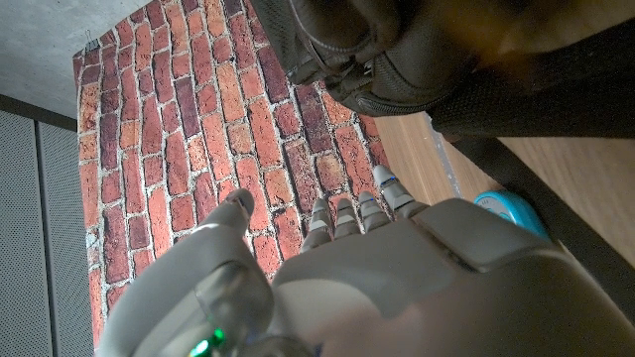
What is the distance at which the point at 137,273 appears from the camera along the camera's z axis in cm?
58.5

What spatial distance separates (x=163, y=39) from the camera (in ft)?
2.424

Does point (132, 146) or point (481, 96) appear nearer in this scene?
point (481, 96)

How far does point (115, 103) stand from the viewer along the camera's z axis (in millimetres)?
719

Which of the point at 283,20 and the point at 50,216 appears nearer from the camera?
the point at 283,20

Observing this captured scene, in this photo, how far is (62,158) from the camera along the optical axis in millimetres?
1194

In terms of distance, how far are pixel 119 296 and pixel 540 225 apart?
0.817m

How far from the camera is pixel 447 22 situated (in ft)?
0.298

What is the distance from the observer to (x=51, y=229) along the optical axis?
1.070m

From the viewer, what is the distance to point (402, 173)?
0.454m

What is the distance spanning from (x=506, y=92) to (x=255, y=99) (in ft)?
1.948

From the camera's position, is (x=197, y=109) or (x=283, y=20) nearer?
(x=283, y=20)

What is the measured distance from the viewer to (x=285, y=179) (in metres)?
0.559

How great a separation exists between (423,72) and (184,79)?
769 millimetres

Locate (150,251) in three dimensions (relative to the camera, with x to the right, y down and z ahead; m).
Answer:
(-0.433, 0.165, 0.589)

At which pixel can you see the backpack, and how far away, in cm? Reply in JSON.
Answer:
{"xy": [397, 50], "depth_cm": 11.1}

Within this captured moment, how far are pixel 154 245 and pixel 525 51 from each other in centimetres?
74.8

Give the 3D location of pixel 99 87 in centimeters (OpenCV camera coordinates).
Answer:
(-72.0, -29.9, 74.7)
